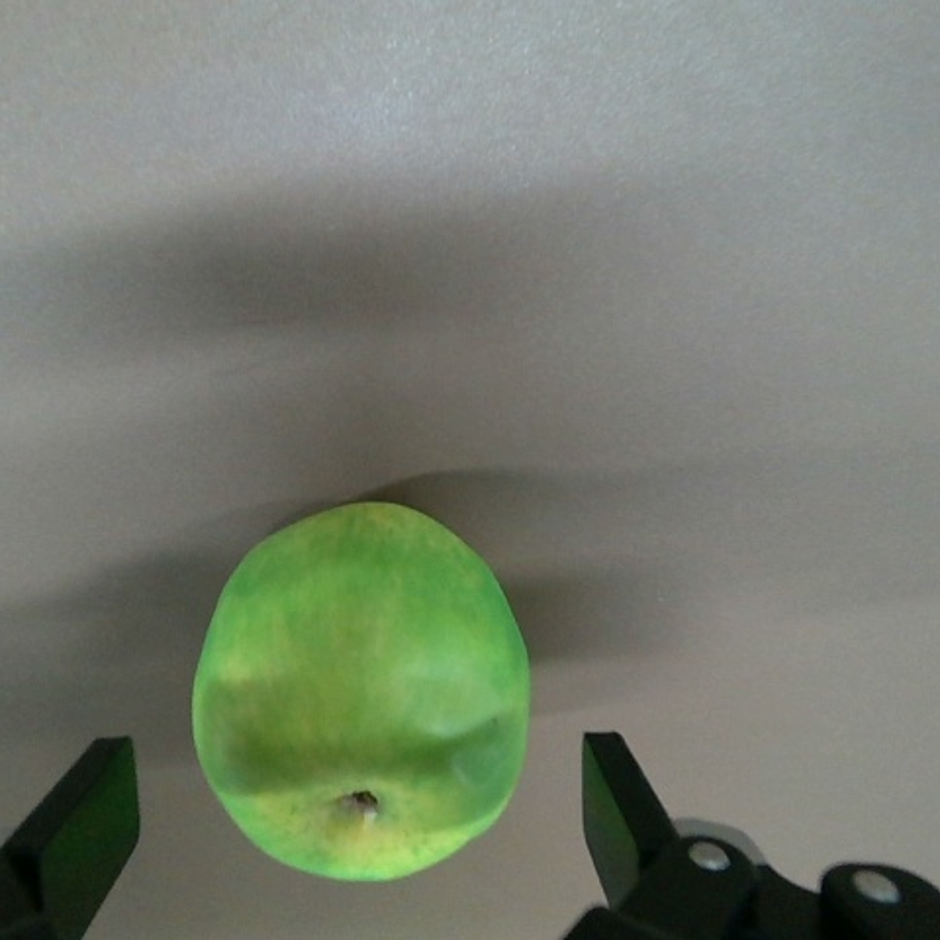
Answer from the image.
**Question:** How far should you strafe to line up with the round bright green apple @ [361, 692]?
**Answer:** right by 1 millimeter

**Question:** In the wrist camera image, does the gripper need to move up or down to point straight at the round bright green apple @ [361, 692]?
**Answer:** up

